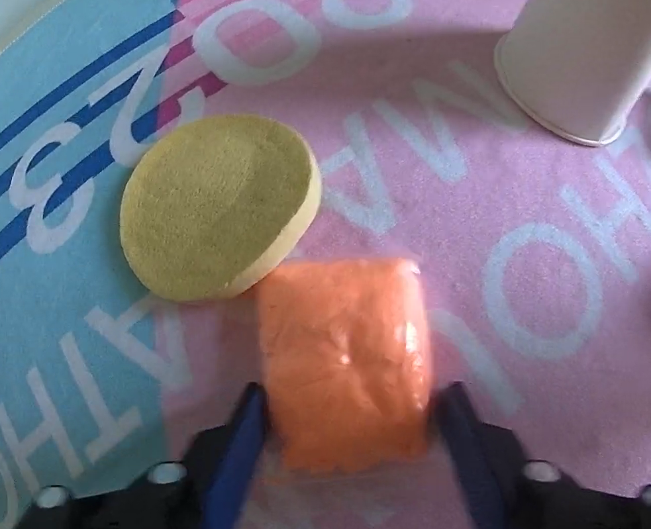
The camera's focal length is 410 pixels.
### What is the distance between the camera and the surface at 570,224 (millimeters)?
133 millimeters

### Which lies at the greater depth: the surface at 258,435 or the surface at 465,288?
The surface at 465,288

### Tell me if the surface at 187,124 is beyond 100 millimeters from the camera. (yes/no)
Yes

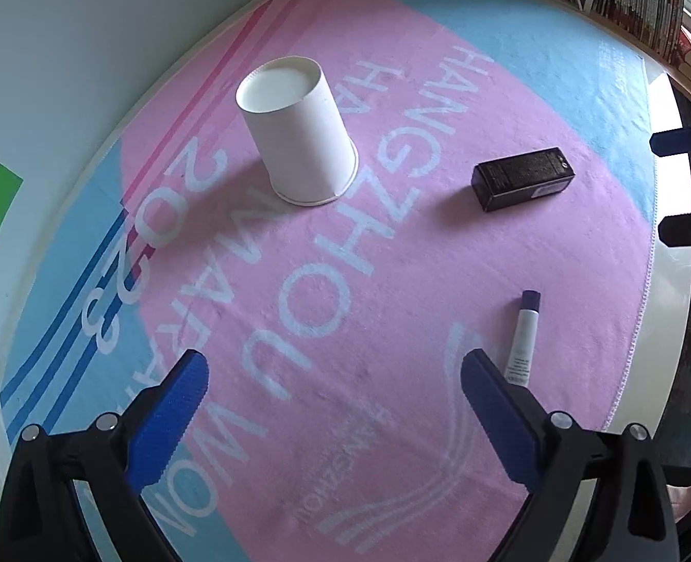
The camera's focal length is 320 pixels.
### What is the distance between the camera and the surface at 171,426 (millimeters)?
78 millimeters

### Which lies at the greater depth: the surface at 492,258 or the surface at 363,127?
The surface at 363,127

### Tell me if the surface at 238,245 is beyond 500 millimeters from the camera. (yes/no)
No

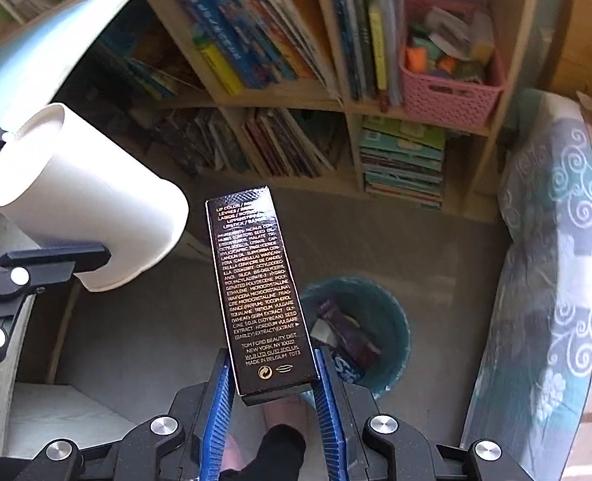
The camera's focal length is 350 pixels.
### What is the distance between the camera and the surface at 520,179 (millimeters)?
617 millimeters

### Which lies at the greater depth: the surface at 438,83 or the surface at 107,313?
The surface at 107,313

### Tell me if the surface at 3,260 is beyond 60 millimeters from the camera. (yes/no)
Yes

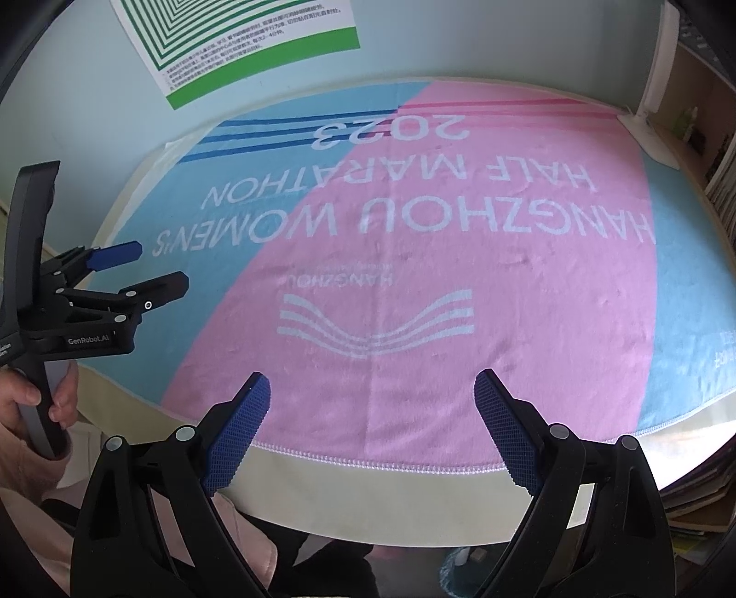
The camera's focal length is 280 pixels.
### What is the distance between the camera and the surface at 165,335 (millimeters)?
261 millimeters

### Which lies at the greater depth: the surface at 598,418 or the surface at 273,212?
The surface at 273,212

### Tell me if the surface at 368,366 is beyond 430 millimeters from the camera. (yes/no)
No

